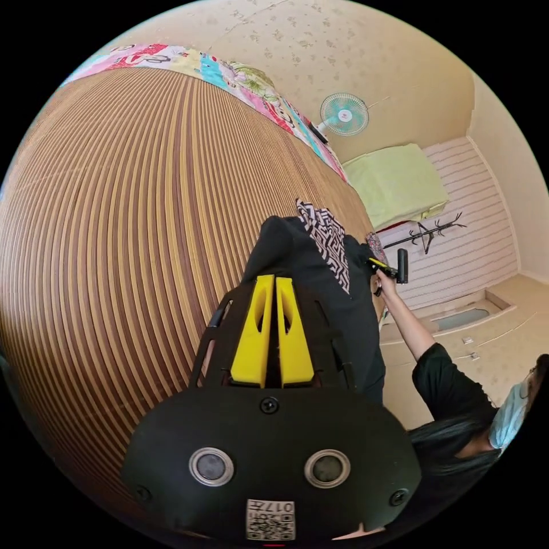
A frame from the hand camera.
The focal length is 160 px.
The range from the camera to the point at (170, 321) is 0.109 meters.
In camera coordinates, the point at (179, 158) has a depth of 0.145 meters.
distance from the point at (289, 404) to the point at (409, 302) is roughly 2.913 meters
The z-distance from the camera to the point at (289, 404) is 0.046 meters.
Along the camera's viewing axis, the point at (283, 210) is 0.287 meters out.
The point at (409, 302) has a depth from the camera of 2.041 meters.
